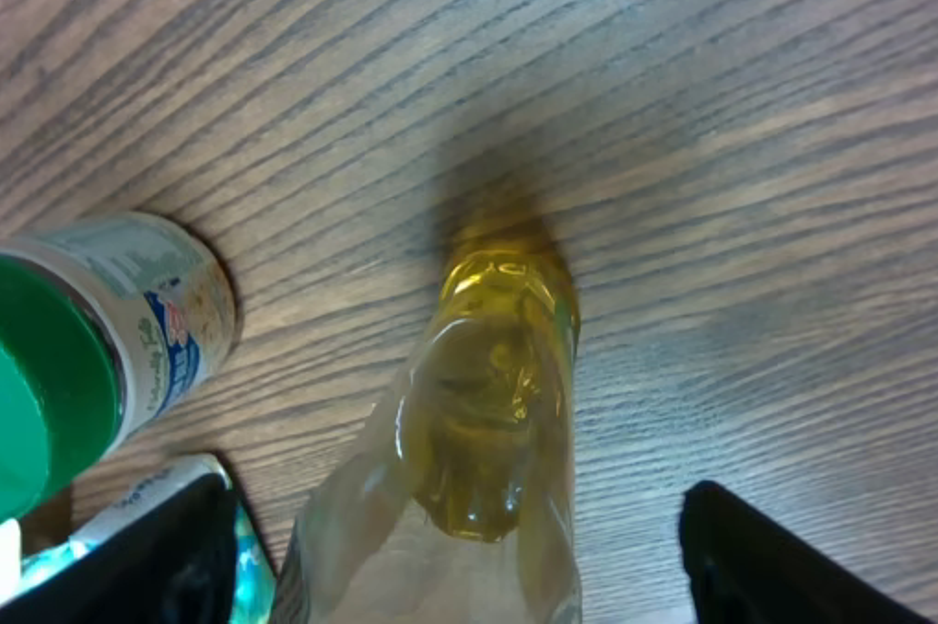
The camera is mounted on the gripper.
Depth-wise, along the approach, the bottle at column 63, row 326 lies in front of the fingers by 52 mm.
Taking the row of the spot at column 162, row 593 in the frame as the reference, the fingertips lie above it.
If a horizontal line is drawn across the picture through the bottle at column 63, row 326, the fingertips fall below it.
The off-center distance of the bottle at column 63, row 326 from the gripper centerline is 99 mm to the left.
